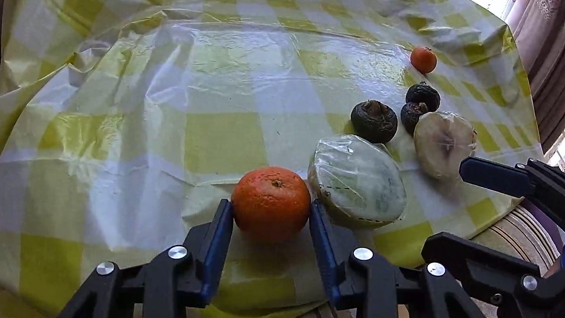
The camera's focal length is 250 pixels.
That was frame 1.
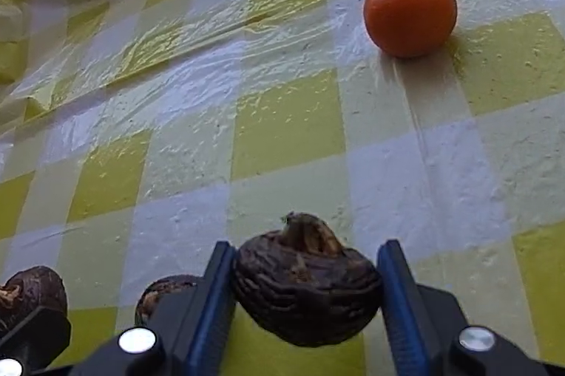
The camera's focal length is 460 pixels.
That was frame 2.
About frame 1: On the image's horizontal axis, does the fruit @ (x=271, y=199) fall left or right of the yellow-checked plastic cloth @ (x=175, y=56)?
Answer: Right
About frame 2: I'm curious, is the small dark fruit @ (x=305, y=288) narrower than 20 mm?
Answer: No
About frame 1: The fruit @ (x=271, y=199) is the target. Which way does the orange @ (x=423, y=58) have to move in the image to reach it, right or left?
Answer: Left
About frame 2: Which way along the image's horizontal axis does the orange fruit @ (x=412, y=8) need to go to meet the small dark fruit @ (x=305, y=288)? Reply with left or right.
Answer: Left
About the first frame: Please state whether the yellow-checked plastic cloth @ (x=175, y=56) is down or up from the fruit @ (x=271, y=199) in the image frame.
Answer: Up
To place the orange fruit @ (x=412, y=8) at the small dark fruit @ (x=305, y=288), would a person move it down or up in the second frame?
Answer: Down
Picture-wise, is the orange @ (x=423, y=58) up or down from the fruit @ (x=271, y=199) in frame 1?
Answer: Up
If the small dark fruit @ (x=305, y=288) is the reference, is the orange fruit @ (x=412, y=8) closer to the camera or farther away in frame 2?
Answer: Farther
